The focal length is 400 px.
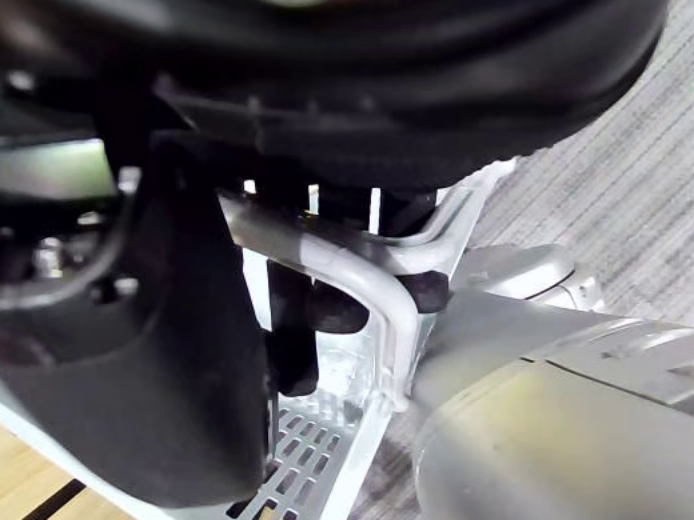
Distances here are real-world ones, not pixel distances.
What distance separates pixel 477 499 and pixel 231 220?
0.067 metres

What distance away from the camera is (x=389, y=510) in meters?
0.684

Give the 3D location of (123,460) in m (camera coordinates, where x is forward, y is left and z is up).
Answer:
(0.064, 0.034, -0.031)

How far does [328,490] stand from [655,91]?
65.7cm

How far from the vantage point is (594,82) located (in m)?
0.051

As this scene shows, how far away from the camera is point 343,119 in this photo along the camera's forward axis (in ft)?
0.159

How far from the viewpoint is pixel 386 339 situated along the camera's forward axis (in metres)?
0.090

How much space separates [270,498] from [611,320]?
0.245m

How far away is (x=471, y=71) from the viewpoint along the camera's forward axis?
0.150 ft

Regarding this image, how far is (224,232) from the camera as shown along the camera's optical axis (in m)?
0.064

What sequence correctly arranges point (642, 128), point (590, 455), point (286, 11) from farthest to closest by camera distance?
point (642, 128) > point (590, 455) > point (286, 11)

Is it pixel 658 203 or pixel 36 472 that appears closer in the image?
pixel 36 472

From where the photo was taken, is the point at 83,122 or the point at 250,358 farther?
the point at 250,358

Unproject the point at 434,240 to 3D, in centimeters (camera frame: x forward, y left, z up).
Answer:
(9.0, -2.0, 0.4)

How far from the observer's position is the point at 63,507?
0.388m

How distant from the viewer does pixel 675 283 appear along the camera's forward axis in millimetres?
597

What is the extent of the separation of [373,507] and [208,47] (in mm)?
758

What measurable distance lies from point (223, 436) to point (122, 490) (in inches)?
0.81

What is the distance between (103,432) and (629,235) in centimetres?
71.0

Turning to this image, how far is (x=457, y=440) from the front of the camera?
0.078 m

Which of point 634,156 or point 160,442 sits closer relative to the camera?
point 160,442

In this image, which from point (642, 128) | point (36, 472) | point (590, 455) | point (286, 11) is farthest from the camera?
point (642, 128)

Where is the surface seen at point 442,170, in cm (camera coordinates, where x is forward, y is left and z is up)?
(6.3, -1.5, 1.4)
